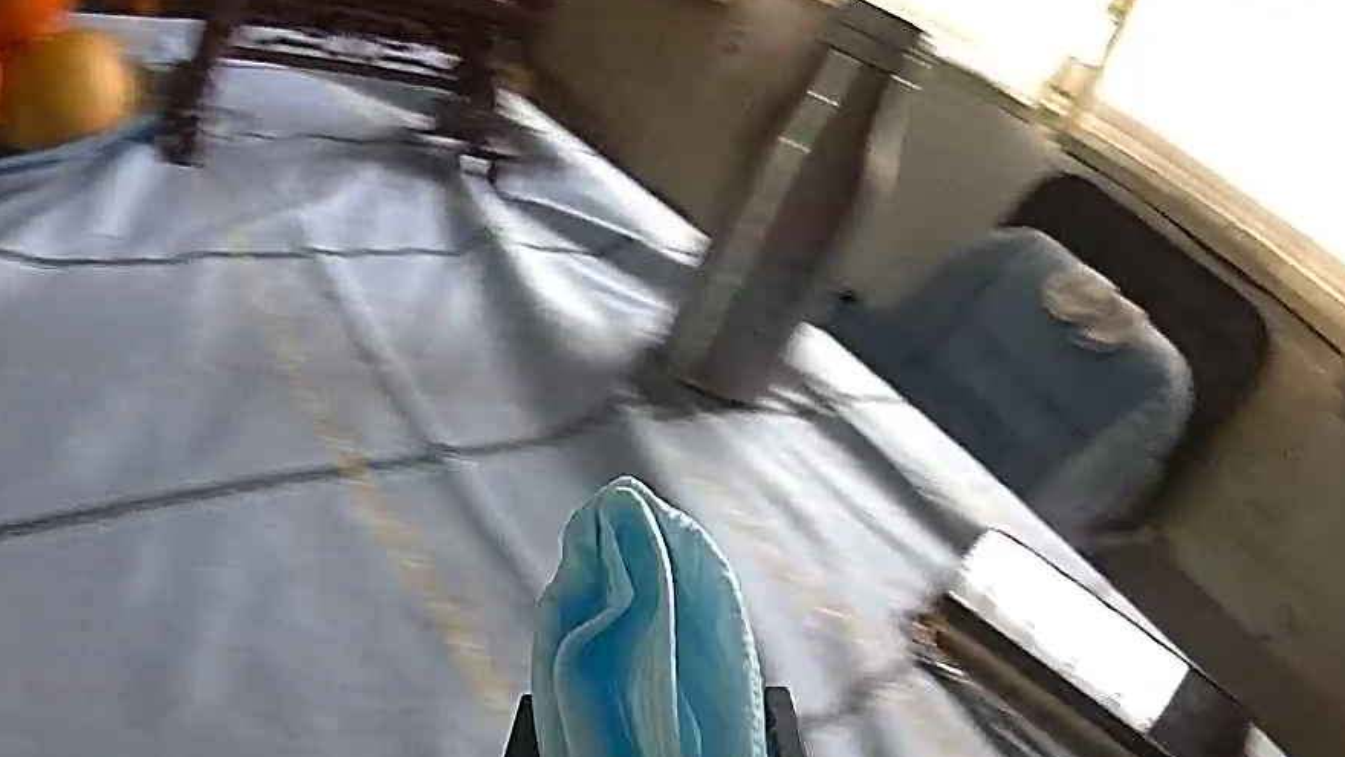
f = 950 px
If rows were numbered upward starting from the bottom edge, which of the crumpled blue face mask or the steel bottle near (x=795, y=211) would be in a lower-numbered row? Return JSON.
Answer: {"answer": "the crumpled blue face mask"}
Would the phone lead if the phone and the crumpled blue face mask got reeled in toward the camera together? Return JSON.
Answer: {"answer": "no"}
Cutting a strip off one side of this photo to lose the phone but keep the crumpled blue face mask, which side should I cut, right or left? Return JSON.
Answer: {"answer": "right"}
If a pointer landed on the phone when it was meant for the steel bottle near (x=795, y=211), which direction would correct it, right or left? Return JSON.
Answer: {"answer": "left"}
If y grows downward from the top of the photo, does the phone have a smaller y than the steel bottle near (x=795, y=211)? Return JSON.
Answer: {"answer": "no"}
